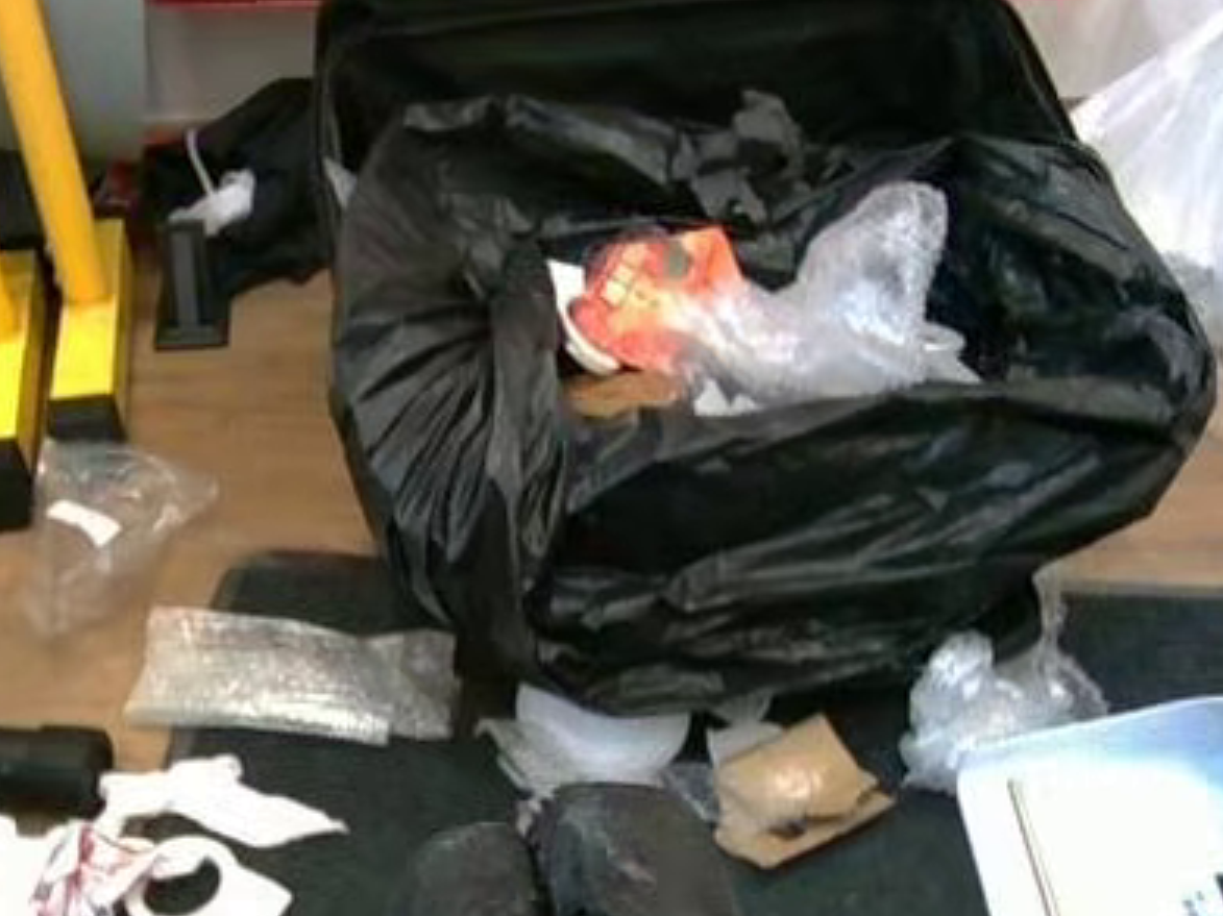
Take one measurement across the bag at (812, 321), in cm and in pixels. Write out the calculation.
Real size ≈ 50.0 cm
Opposite edges: (335, 363), (1176, 290)
Size in pixels = √((1176 − 335)² + (363 − 290)²) = 844 px
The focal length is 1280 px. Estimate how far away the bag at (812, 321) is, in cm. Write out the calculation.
Depth = focal length × real size ÷ size in pixels = 1280 × 50.0 ÷ 844 = 75.8 cm
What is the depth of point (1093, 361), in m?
0.769
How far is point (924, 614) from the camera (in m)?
0.762
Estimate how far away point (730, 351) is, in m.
0.791
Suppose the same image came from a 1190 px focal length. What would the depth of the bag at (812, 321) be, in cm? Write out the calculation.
Depth = focal length × real size ÷ size in pixels = 1190 × 50.0 ÷ 844 = 70.5 cm
